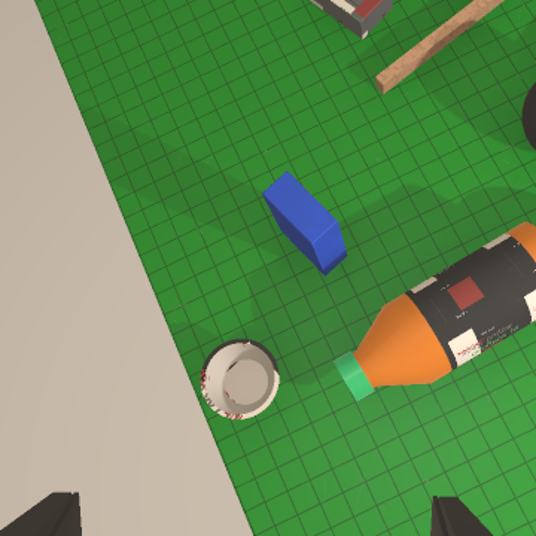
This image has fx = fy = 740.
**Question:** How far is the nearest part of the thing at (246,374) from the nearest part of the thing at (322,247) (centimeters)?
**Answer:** 6.5

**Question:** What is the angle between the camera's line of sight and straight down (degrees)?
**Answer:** 19

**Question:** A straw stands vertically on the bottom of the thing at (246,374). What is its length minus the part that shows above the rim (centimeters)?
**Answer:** 1.9

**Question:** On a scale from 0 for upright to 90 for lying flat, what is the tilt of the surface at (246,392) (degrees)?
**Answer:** 90

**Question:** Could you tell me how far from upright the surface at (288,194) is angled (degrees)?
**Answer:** 90

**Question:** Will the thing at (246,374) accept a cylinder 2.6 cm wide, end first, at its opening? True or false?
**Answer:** true

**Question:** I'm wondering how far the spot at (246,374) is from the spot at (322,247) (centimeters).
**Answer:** 10.7

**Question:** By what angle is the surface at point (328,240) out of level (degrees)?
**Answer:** 89

